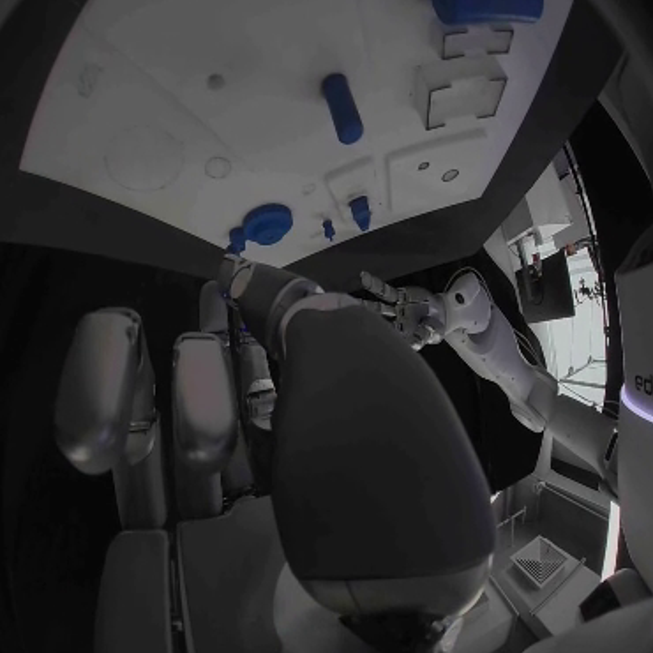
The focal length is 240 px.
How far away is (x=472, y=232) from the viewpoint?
48.2 cm

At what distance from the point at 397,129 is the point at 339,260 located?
30.5 cm

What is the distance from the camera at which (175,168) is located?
0.154 meters

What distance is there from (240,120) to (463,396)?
143.5cm

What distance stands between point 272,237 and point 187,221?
0.103 meters

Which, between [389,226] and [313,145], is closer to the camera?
[313,145]

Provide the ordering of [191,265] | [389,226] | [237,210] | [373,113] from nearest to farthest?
[373,113] → [237,210] → [191,265] → [389,226]

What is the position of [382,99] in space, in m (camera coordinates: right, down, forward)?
(0.047, -0.142, 0.156)

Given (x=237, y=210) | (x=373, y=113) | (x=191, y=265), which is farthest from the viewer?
(x=191, y=265)

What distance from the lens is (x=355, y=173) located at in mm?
235

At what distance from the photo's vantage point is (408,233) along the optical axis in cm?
44.0

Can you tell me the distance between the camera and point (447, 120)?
16.0 centimetres

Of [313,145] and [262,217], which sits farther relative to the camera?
[262,217]

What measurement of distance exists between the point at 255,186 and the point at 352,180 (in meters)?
0.103

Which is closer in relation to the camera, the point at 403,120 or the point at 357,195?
the point at 403,120

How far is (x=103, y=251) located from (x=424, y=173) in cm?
37.9

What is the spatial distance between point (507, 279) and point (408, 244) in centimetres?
122.1

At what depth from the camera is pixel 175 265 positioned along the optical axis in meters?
0.297

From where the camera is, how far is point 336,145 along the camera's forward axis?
0.188 meters

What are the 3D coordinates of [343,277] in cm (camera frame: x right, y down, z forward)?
(4.4, -10.1, 61.7)

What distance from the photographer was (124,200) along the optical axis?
0.496ft

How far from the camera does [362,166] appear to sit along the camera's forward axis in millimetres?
228

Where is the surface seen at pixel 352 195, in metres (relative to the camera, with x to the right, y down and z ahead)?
(0.032, -0.125, 0.269)
